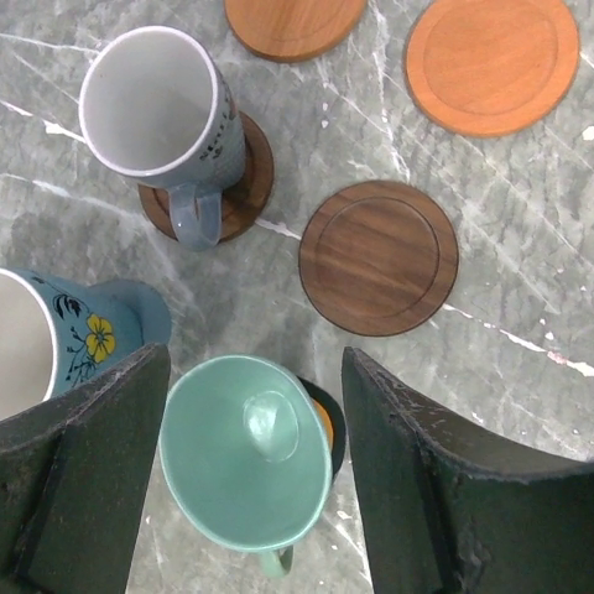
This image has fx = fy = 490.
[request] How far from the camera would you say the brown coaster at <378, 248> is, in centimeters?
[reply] Approx. 27.8 centimeters.
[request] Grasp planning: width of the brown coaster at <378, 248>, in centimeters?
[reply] Approx. 8.9 centimeters.
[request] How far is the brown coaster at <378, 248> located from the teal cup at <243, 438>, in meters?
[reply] Approx. 0.137 meters.
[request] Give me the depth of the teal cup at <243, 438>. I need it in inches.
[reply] Approx. 11.4 inches.
